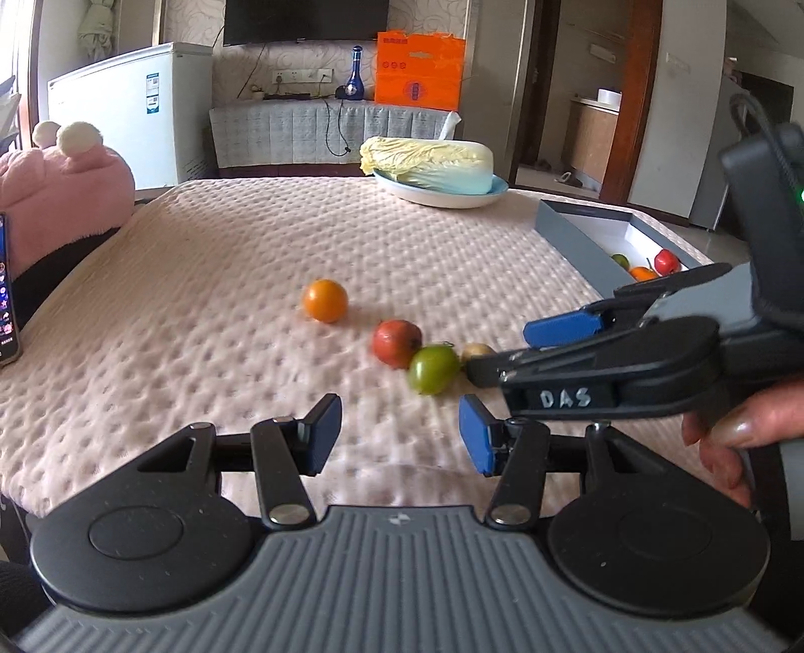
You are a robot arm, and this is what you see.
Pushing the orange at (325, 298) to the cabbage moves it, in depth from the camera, farther
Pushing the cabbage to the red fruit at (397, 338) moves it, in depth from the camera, closer
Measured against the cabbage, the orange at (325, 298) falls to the left in the image.
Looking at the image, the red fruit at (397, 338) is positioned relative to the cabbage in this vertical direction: down.
